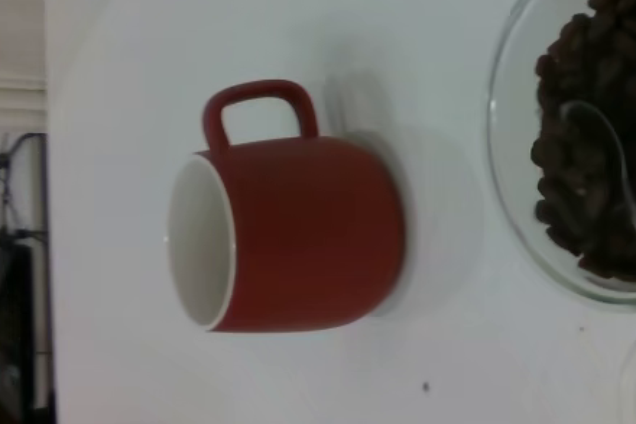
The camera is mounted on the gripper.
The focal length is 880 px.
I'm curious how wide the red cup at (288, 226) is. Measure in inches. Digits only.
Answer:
4.3
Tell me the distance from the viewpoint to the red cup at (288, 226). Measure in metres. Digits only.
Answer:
0.374
